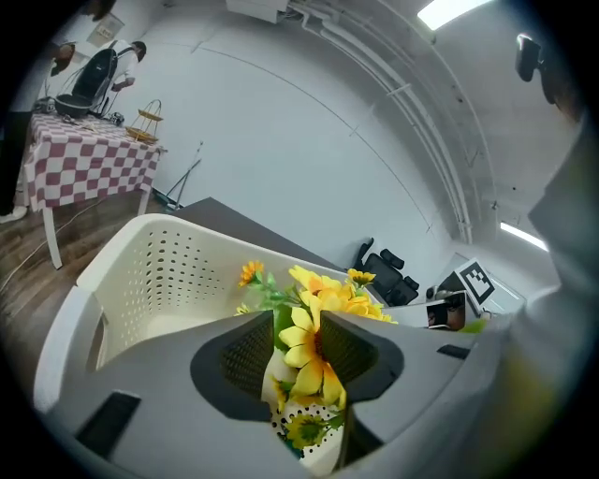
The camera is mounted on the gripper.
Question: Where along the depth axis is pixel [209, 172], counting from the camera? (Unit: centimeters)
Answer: 137.0 cm

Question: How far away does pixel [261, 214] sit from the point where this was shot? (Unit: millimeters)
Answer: 1658 mm

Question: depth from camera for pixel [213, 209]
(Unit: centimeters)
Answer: 49.2 cm

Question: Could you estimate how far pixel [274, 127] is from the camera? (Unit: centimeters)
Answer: 130.1 cm

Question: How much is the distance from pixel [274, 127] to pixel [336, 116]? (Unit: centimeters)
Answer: 74.1 cm

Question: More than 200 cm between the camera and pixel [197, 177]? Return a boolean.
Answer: false

